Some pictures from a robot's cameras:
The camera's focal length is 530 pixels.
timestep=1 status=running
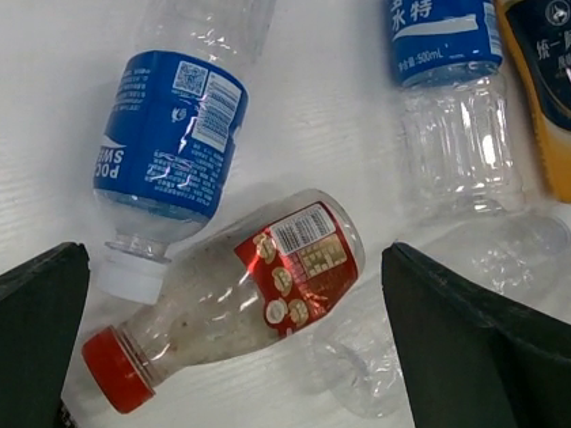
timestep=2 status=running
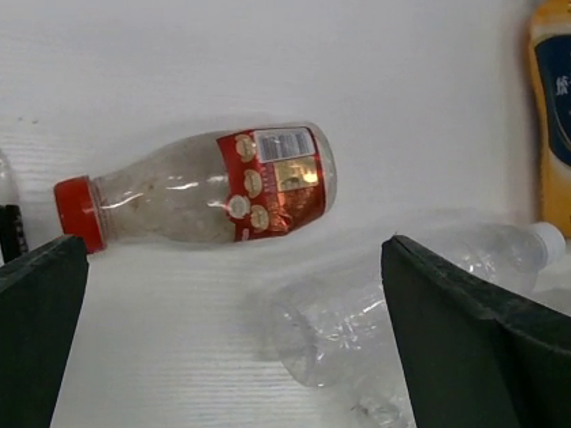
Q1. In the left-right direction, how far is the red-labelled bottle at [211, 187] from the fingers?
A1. Maybe 16 mm to the left.

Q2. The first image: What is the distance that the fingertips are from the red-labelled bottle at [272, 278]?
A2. My estimate: 118 mm.

